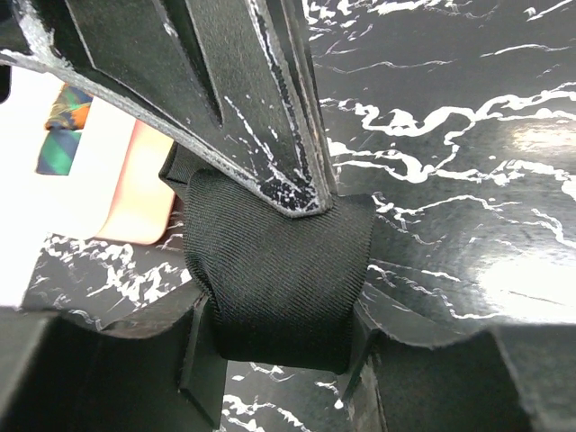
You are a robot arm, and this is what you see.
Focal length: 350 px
Give me the depth of pixel (x=355, y=90). Tell me briefly.

It's about 32.2 cm away.

how far away is pixel (x=169, y=227) from the camera in this shot
Tell me briefly.

The camera is 40.0 cm from pixel (x=169, y=227).

What's the range from the camera to pixel (x=394, y=348)? Tell me briefly.

About 6.3 cm from the camera.

Depth-wise, pixel (x=342, y=316) or pixel (x=266, y=46): which comes first? Tell me briefly.

The nearer one is pixel (x=266, y=46).

What's the straight distance from pixel (x=342, y=316) over to pixel (x=355, y=90)? Tell me briefly.

Close to 26.9 cm.

